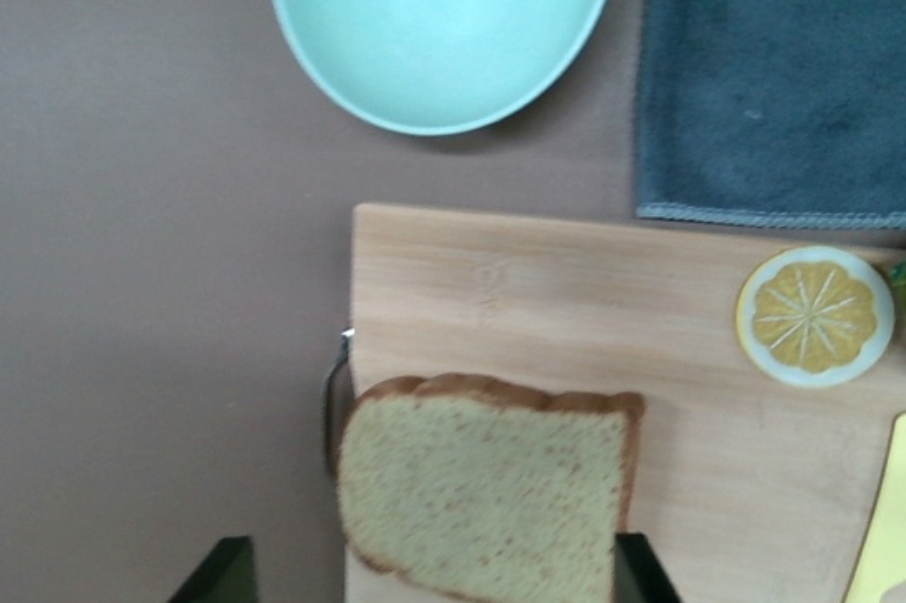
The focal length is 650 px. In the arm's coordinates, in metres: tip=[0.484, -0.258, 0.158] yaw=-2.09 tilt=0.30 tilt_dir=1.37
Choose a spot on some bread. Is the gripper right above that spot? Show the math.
Bread: at (483, 485)
Where the gripper would land: (540, 376)
Error right in the image ≈ -0.023 m
Error up in the image ≈ -0.050 m
Image right, in the arm's axes = (cos(yaw), sin(yaw)) = (cos(-2.09), sin(-2.09)) = (-0.496, -0.868)
Image up, in the arm's axes = (-sin(yaw), cos(yaw)) = (0.868, -0.496)
Move = error right * image right + error up * image up = -0.023 * (-0.496, -0.868) + (-0.050) * (0.868, -0.496) = (-0.032, 0.045) m
Goal = tip + move = (0.484, -0.258) + (-0.032, 0.045) = (0.452, -0.213) m
Distance to move = sqrt((-0.032)^2 + 0.045^2) = 0.055 m
Lined up (within 0.02 m)? 0.055 >= 0.02, so no
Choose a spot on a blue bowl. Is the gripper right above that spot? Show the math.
Blue bowl: at (432, 19)
Where the gripper would land: (540, 376)
Error right in the image ≈ -0.047 m
Error up in the image ≈ 0.159 m
Image right, in the arm's axes = (cos(yaw), sin(yaw)) = (cos(-2.09), sin(-2.09)) = (-0.496, -0.868)
Image up, in the arm's axes = (-sin(yaw), cos(yaw)) = (0.868, -0.496)
Move = error right * image right + error up * image up = -0.047 * (-0.496, -0.868) + 0.159 * (0.868, -0.496) = (0.161, -0.038) m
Goal = tip + move = (0.484, -0.258) + (0.161, -0.038) = (0.645, -0.296) m
Distance to move = sqrt(0.161^2 + (-0.038)^2) = 0.165 m
Lined up (within 0.02 m)? 0.165 >= 0.02, so no
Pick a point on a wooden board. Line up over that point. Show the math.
Wooden board: at (758, 468)
Where the gripper would land: (540, 376)
Error right in the image ≈ 0.097 m
Error up in the image ≈ -0.035 m
Image right, in the arm's axes = (cos(yaw), sin(yaw)) = (cos(-2.09), sin(-2.09)) = (-0.496, -0.868)
Image up, in the arm's axes = (-sin(yaw), cos(yaw)) = (0.868, -0.496)
Move = error right * image right + error up * image up = 0.097 * (-0.496, -0.868) + (-0.035) * (0.868, -0.496) = (-0.078, -0.067) m
Goal = tip + move = (0.484, -0.258) + (-0.078, -0.067) = (0.406, -0.325) m
Distance to move = sqrt((-0.078)^2 + (-0.067)^2) = 0.103 m
Lined up before moving (within 0.02 m)? 0.103 >= 0.02, so no
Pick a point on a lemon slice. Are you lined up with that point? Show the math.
Lemon slice: at (813, 317)
Where the gripper would land: (540, 376)
Error right in the image ≈ 0.113 m
Error up in the image ≈ 0.034 m
Image right, in the arm's axes = (cos(yaw), sin(yaw)) = (cos(-2.09), sin(-2.09)) = (-0.496, -0.868)
Image up, in the arm's axes = (-sin(yaw), cos(yaw)) = (0.868, -0.496)
Move = error right * image right + error up * image up = 0.113 * (-0.496, -0.868) + 0.034 * (0.868, -0.496) = (-0.027, -0.115) m
Goal = tip + move = (0.484, -0.258) + (-0.027, -0.115) = (0.457, -0.373) m
Distance to move = sqrt((-0.027)^2 + (-0.115)^2) = 0.118 m
Lined up (within 0.02 m)? 0.118 >= 0.02, so no
